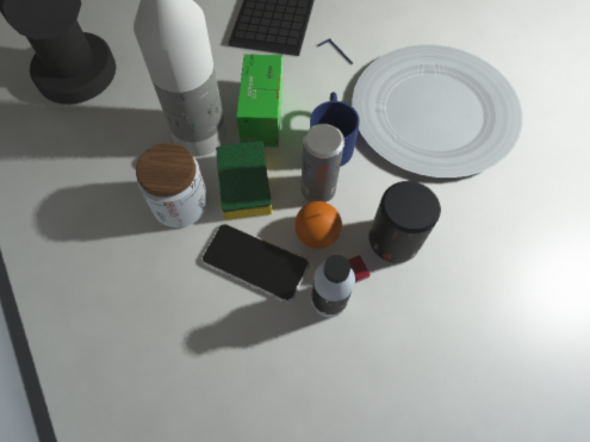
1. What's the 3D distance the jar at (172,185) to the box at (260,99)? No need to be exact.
About 201 mm apart.
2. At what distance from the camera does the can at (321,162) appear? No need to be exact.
Somewhere near 637 mm.
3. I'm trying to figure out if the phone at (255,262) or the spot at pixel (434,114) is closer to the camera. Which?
the phone at (255,262)
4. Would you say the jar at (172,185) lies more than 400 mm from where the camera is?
Yes.
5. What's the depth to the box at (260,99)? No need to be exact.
Estimated at 734 mm.
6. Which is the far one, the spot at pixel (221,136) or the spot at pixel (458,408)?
the spot at pixel (221,136)
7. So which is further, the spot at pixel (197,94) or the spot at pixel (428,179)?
I think the spot at pixel (428,179).
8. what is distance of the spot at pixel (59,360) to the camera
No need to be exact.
639 mm from the camera.
